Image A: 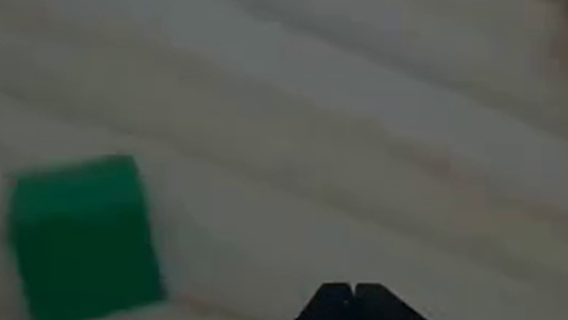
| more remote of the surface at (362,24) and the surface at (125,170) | the surface at (362,24) |
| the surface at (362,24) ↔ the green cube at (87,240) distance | 4 inches |
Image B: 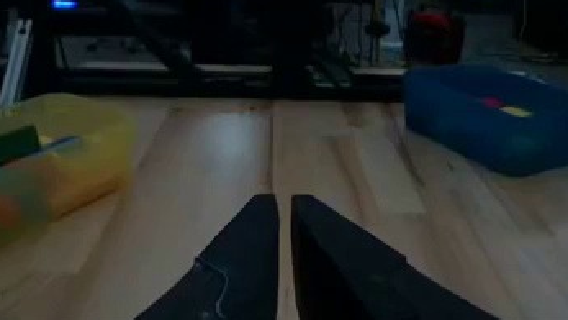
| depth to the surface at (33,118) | 20 inches |
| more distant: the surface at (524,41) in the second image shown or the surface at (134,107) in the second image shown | the surface at (524,41) in the second image shown |
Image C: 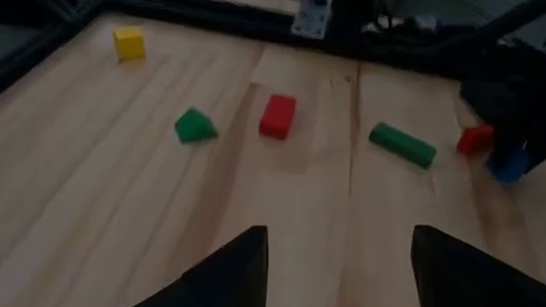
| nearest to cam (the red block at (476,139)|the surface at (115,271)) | the surface at (115,271) |
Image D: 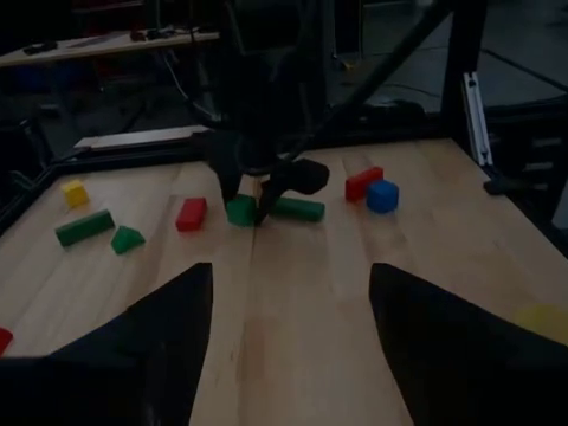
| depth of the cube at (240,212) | 20 inches |
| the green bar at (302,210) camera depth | 20 inches |
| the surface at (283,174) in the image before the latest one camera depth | 16 inches |
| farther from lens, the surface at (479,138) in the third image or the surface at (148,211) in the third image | the surface at (479,138) in the third image |
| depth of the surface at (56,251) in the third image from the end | 16 inches |
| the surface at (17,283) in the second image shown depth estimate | 14 inches |
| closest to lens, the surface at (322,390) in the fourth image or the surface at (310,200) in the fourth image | the surface at (322,390) in the fourth image |
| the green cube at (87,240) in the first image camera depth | 6 inches |
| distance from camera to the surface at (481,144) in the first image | 8 inches |
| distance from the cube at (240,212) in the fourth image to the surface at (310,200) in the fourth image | 4 inches |
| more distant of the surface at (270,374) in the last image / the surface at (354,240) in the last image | the surface at (354,240) in the last image |
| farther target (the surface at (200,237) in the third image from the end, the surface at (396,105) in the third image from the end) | the surface at (396,105) in the third image from the end |
